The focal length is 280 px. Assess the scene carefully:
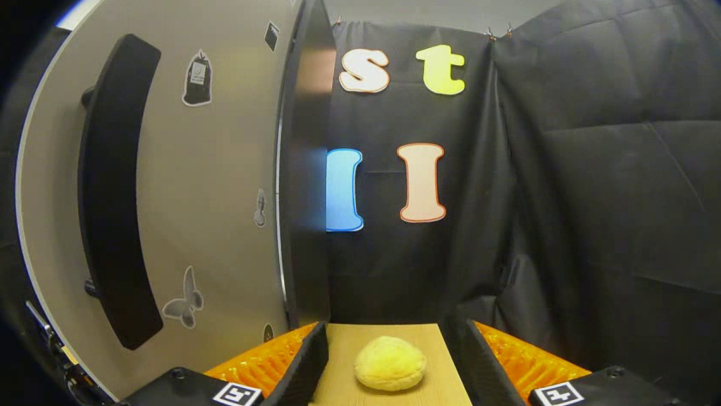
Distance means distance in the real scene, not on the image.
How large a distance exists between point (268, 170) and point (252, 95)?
0.097m

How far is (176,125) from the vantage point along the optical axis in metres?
0.144

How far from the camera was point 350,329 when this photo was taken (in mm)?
679

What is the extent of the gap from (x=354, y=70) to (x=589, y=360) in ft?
3.542

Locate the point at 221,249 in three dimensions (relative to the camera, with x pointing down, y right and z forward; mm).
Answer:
(42, -117, 207)

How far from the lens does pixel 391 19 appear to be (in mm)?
817

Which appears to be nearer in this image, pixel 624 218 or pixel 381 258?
pixel 624 218

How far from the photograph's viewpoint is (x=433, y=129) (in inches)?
30.28

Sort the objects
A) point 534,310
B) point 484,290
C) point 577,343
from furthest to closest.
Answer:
point 484,290
point 534,310
point 577,343

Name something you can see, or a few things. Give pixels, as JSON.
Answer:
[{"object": "long black handle", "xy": [112, 188]}]

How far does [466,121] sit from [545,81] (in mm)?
286

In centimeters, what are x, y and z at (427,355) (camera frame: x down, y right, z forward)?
(39.7, 14.1, 53.0)

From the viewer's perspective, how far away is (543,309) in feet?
1.695

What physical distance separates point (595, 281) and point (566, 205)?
19.9 centimetres

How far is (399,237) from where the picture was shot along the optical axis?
0.773 m

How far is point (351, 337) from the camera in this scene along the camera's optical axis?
0.631 meters

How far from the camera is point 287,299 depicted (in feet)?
1.093

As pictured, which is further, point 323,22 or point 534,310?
point 534,310
